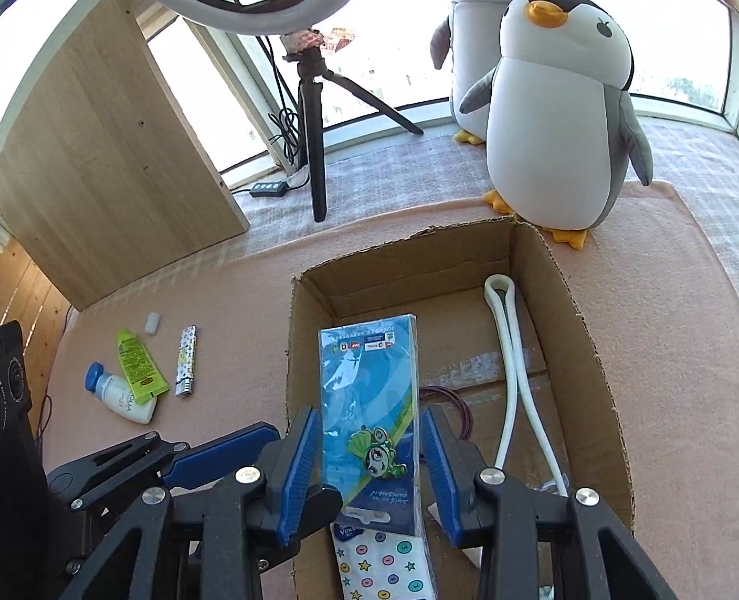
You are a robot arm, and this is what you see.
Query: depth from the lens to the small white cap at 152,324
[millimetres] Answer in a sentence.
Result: From the viewpoint of this photo, the small white cap at 152,324 is 365 millimetres away.
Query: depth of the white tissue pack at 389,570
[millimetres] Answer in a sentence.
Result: From the viewpoint of this photo, the white tissue pack at 389,570 is 131 millimetres away.
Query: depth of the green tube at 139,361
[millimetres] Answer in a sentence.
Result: From the viewpoint of this photo, the green tube at 139,361 is 329 millimetres away.
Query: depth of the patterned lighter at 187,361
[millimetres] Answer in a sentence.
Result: From the viewpoint of this photo, the patterned lighter at 187,361 is 304 millimetres away.
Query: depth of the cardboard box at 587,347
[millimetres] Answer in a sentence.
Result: From the viewpoint of this photo, the cardboard box at 587,347 is 144 millimetres away.
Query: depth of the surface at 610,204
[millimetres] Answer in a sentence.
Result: From the viewpoint of this photo, the surface at 610,204 is 207 millimetres away.
